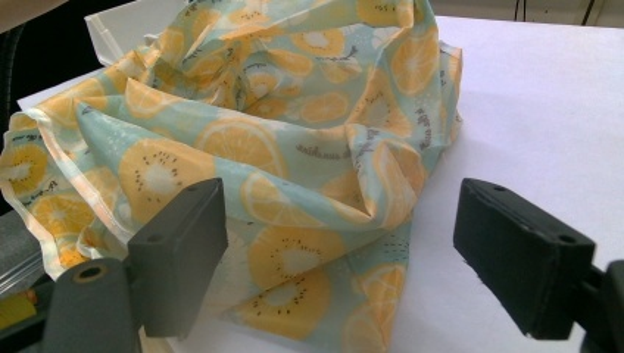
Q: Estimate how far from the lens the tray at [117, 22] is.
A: 52.3 centimeters.
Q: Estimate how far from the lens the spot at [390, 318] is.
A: 15.5 centimeters.
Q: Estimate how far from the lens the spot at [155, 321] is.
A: 6.7 centimeters.
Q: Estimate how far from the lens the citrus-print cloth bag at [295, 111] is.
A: 30.1 centimeters.
